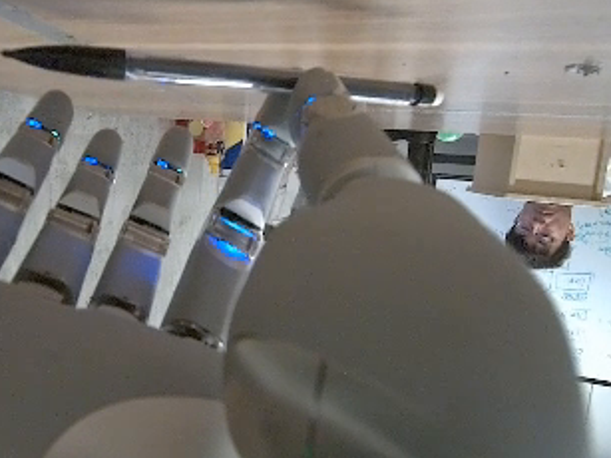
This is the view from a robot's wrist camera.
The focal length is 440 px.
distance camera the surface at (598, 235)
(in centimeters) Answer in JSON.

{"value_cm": 225.0}

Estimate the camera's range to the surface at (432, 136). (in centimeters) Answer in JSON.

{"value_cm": 79.4}

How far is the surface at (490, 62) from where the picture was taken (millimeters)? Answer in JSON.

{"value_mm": 259}

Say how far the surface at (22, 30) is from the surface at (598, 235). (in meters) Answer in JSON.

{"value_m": 2.444}

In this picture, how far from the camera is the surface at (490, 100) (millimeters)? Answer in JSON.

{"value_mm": 397}

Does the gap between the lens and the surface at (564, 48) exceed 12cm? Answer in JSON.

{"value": true}

